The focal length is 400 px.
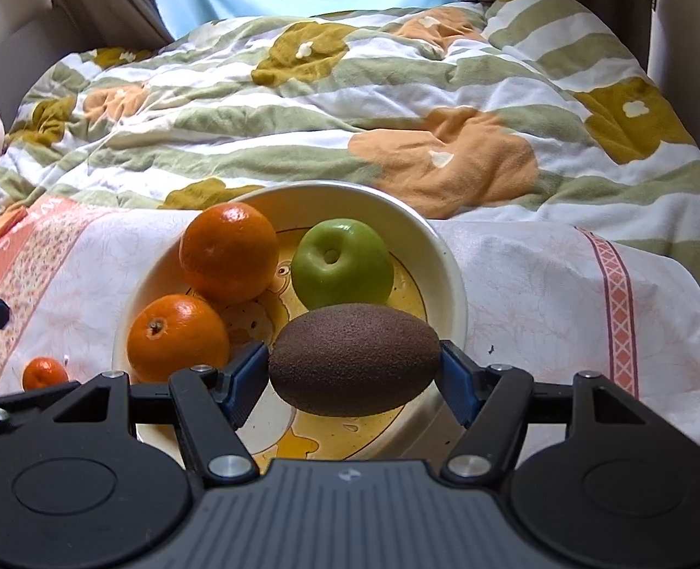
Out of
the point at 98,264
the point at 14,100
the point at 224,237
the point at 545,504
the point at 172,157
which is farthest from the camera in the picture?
the point at 14,100

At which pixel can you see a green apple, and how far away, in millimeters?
[345,266], 196 millimeters

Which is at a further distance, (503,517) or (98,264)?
(98,264)

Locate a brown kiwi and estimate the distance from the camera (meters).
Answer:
(354,360), 0.121 meters

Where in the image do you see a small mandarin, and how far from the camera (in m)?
[45,373], 0.221 m

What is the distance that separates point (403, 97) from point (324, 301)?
56.7cm

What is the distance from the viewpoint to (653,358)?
17.7 centimetres

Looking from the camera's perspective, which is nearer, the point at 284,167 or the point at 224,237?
the point at 224,237

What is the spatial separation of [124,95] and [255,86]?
44.1cm

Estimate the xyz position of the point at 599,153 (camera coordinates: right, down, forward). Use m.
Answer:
(0.377, -0.190, 0.506)

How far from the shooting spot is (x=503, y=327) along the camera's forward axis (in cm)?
21.7

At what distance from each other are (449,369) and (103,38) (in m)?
1.836

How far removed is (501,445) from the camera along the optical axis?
65 millimetres

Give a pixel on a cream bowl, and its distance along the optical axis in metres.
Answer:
[446,266], 0.205 metres

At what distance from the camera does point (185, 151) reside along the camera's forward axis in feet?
2.469

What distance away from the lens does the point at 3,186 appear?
76.7 cm

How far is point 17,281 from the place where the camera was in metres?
0.334

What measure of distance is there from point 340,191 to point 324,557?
234 mm

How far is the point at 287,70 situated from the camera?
811mm

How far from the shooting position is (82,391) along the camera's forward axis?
3.07 inches

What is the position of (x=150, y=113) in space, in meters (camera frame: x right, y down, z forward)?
(-0.504, -0.421, 0.871)
